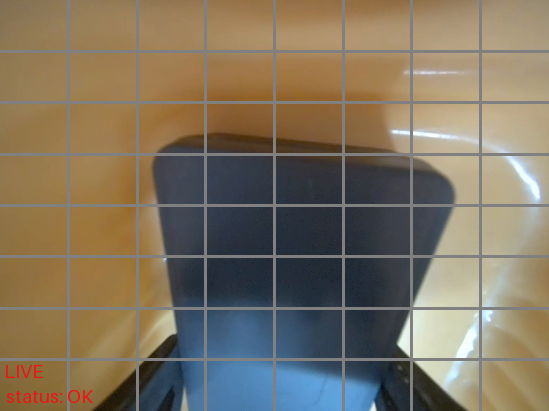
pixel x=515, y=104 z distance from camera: 6 centimetres
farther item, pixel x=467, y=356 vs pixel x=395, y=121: pixel x=467, y=356
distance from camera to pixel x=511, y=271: 8 centimetres
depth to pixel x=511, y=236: 8 centimetres
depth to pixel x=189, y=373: 8 centimetres
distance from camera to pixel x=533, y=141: 6 centimetres
